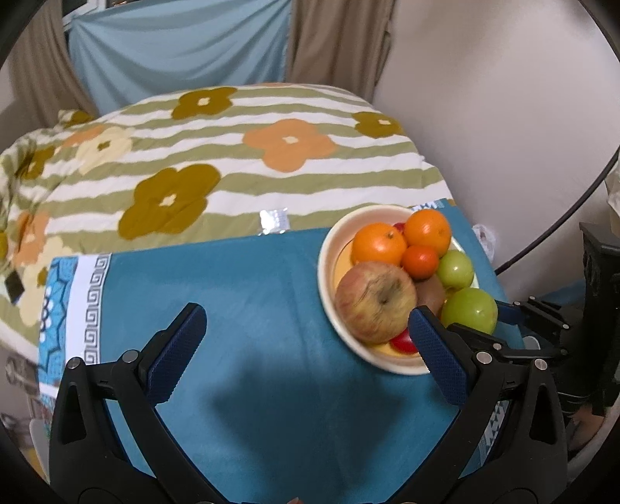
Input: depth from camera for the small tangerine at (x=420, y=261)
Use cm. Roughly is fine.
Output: 20 cm
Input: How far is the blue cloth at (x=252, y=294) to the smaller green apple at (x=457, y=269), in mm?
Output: 222 mm
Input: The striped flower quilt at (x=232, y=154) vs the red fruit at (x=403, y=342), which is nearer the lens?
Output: the red fruit
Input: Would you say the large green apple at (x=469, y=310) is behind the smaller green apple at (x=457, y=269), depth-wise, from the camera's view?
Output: no
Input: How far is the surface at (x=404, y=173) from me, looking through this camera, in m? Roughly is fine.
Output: 0.67 m
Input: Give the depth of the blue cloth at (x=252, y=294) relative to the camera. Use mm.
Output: 234 mm
